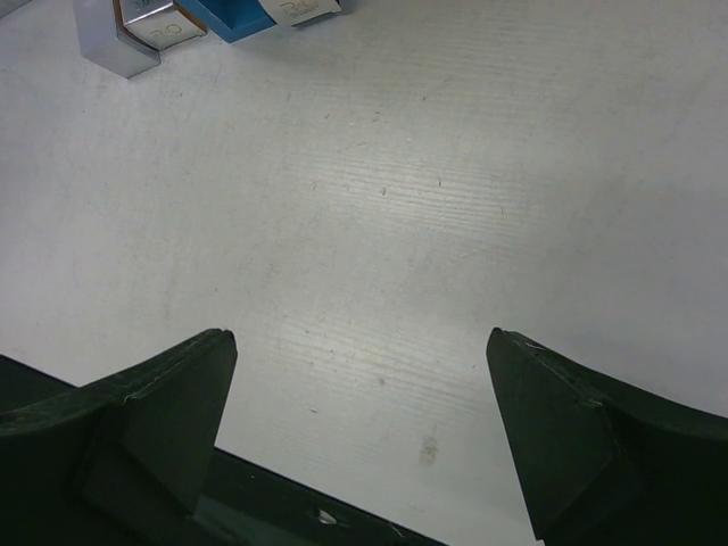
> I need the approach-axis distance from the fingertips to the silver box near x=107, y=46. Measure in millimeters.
262
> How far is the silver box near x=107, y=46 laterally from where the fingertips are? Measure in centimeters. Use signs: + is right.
-18.8
